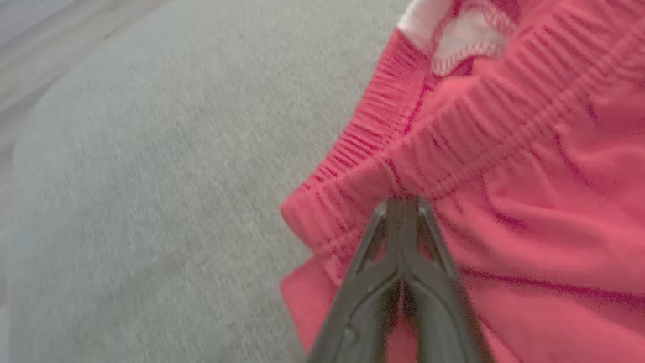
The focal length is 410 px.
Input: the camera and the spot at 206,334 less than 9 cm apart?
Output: No.
